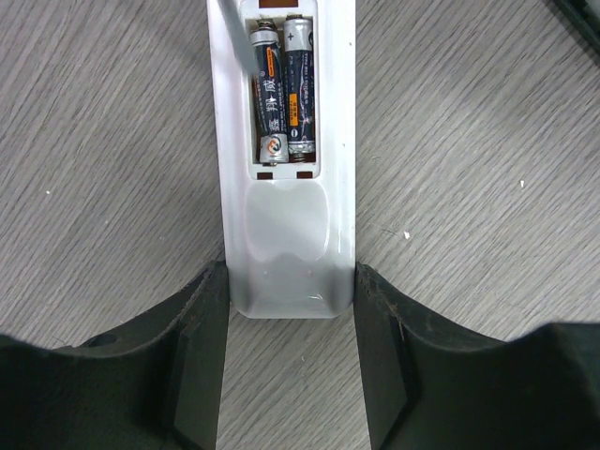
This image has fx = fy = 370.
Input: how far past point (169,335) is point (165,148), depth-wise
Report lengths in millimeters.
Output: 65 mm
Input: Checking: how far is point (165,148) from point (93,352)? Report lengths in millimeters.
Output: 99 mm
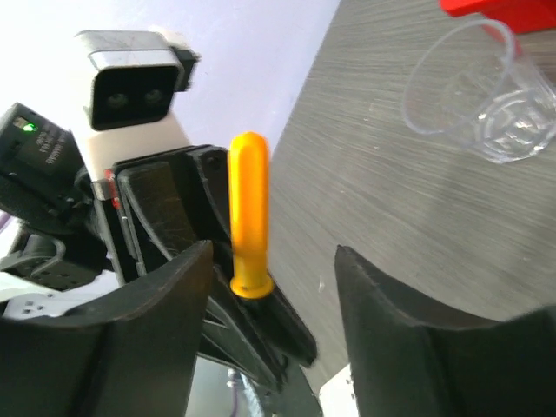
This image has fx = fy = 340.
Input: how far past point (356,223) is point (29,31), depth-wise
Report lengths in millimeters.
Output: 125 mm
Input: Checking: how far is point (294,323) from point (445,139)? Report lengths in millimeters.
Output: 263 mm
